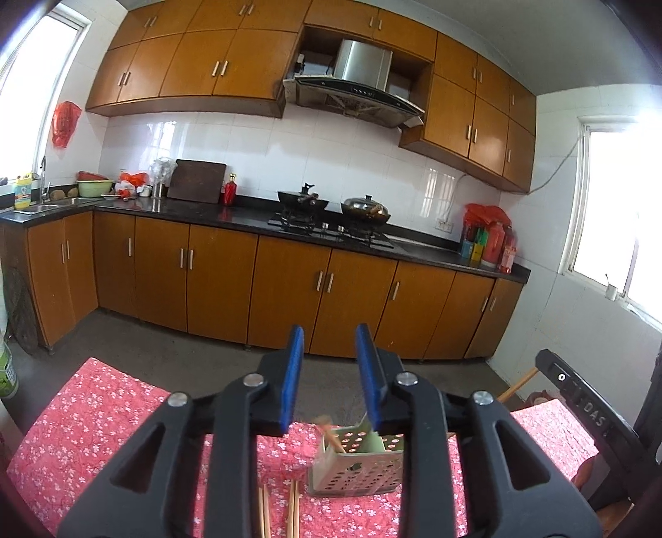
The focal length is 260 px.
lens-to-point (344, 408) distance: 1.20 m.
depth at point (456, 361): 1.83 m.
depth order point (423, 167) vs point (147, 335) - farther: Point (423, 167).
